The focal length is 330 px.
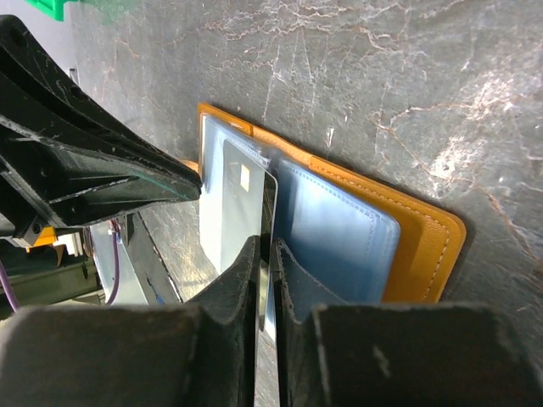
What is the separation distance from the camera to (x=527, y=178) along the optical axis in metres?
0.076

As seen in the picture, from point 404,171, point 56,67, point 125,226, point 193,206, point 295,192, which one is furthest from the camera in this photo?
point 125,226

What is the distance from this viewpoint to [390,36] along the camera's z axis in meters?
0.096

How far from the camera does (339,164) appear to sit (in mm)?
122

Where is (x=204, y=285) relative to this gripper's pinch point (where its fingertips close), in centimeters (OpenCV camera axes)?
(-5.0, 4.7, 11.5)

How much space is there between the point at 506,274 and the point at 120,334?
0.091 m

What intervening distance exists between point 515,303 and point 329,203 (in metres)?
0.060

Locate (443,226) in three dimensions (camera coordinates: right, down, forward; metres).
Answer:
(0.047, 0.006, 0.090)

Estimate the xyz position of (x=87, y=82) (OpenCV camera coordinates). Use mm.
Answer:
(-284, -190, 514)

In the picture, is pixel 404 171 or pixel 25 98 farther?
pixel 25 98

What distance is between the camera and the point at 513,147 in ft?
0.252

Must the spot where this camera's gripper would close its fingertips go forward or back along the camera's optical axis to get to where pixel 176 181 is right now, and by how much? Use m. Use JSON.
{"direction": "forward", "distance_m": 0.040}

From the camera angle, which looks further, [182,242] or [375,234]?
[182,242]

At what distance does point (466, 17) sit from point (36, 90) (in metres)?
0.179

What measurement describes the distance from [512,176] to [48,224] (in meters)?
0.218

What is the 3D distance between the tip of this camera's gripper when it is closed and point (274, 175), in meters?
0.032

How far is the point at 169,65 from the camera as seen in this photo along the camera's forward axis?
0.234m

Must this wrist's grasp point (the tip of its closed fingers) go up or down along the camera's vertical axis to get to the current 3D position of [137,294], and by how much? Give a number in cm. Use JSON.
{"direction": "down", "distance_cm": 11.7}

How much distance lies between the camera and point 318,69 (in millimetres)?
121

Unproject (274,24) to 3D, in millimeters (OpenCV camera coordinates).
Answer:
(2, -74, 136)

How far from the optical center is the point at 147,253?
39.7cm

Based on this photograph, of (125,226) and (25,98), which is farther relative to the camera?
(125,226)

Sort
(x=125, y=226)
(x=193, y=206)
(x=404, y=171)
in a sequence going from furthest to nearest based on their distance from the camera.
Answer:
1. (x=125, y=226)
2. (x=193, y=206)
3. (x=404, y=171)

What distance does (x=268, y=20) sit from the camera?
13.8 cm

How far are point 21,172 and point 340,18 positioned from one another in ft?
0.530

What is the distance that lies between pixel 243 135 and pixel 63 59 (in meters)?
0.644

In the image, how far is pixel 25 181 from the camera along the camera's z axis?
0.165m
